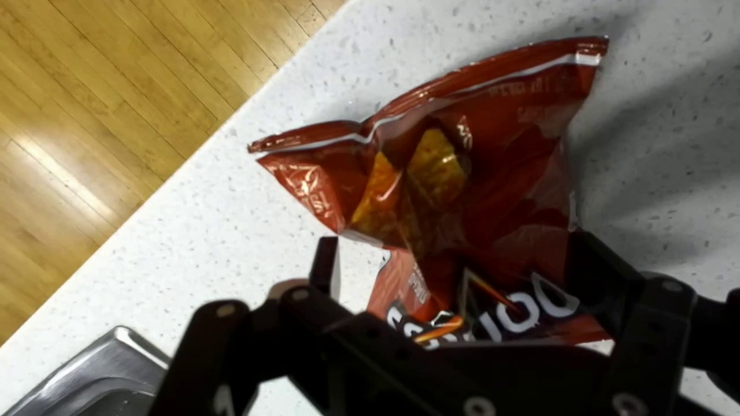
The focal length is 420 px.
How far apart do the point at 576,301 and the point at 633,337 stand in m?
0.063

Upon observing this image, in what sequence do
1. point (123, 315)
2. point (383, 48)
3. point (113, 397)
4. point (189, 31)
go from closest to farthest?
point (383, 48) < point (123, 315) < point (113, 397) < point (189, 31)

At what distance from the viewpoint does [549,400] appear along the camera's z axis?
0.082m

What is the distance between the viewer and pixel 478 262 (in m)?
0.151

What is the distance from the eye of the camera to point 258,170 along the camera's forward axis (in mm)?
204

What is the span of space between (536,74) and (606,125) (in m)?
0.046

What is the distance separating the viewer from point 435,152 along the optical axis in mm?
145

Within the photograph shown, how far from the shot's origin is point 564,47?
0.146 meters

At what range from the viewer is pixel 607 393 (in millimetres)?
73

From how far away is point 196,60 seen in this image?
3.326 feet

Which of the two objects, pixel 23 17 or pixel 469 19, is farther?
pixel 23 17

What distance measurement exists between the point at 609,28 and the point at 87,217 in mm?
1483

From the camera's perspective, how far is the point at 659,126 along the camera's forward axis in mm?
167

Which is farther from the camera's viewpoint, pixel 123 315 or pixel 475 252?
pixel 123 315

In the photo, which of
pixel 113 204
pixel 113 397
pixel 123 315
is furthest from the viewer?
pixel 113 204

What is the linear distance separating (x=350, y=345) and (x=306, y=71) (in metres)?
0.128

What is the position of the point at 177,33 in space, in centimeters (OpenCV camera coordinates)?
(-45.7, -41.0, 99.2)

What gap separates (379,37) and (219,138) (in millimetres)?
89

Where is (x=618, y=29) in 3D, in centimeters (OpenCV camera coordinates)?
(8.9, -6.5, 15.4)

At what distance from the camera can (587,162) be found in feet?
0.587

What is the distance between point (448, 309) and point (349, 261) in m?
0.085

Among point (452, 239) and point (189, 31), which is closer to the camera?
point (452, 239)

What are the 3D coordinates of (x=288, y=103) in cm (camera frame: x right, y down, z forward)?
(-3.7, -4.6, 18.7)
